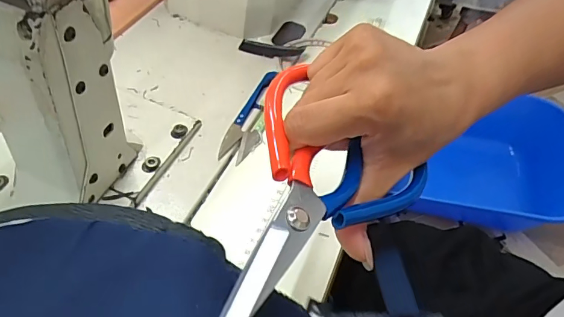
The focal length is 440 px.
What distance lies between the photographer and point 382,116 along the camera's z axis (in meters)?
0.214

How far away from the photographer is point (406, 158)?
0.793 feet

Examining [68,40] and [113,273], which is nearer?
[113,273]

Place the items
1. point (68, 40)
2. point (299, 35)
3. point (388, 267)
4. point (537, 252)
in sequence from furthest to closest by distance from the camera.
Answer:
point (537, 252) → point (299, 35) → point (388, 267) → point (68, 40)

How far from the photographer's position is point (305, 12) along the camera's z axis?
21.12 inches

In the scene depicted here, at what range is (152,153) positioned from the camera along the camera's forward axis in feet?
1.127

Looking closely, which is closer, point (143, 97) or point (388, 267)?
point (388, 267)

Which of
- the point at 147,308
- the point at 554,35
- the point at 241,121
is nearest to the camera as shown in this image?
the point at 147,308

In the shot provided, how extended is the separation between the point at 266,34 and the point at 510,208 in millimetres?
815

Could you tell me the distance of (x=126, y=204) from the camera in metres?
0.316

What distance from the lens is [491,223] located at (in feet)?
3.809

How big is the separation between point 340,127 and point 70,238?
0.429ft

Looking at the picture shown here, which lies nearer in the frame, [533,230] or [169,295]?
[169,295]

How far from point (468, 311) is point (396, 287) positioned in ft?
0.602

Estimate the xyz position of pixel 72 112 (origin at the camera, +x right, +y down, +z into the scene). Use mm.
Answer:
(-121, -26, 246)

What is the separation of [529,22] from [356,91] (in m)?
0.169

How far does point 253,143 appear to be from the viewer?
1.250ft

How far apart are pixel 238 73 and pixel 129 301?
31.4 centimetres

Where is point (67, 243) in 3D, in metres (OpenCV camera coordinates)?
(-0.083, 0.033, 0.163)

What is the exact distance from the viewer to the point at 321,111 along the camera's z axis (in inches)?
8.57

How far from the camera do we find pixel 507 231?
3.938 feet

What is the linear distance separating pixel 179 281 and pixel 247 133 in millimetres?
235

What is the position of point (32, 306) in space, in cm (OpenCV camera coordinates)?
(-9.0, 5.3, 14.9)
